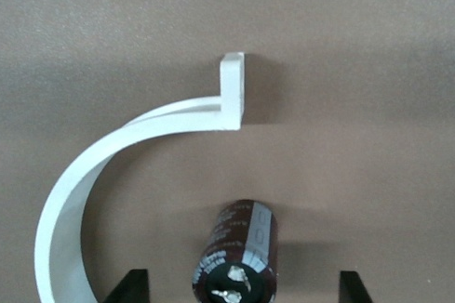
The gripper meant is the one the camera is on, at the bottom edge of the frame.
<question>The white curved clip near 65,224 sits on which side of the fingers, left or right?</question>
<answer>left</answer>
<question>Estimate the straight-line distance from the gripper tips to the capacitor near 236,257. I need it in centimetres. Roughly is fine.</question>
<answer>5</answer>
